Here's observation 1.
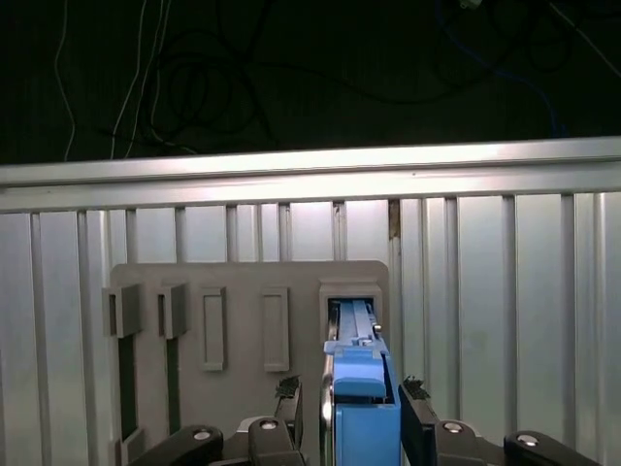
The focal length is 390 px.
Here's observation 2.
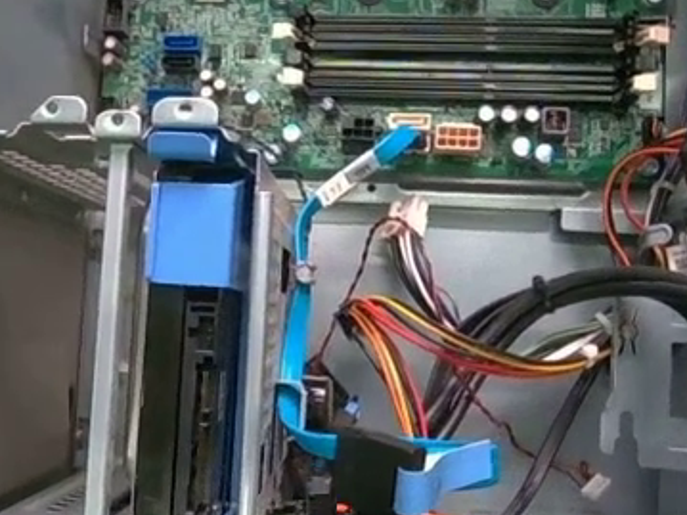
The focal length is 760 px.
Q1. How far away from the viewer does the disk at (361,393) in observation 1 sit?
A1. 120 mm

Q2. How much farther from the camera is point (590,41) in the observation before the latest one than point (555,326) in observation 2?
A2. 696 mm

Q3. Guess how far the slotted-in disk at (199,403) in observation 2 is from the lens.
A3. 192 mm

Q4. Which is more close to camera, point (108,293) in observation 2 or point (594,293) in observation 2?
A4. point (108,293) in observation 2

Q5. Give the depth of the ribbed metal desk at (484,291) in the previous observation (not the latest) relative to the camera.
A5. 272 mm

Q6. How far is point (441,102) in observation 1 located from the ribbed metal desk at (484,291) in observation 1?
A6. 912 mm

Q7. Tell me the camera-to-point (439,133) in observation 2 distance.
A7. 322 mm

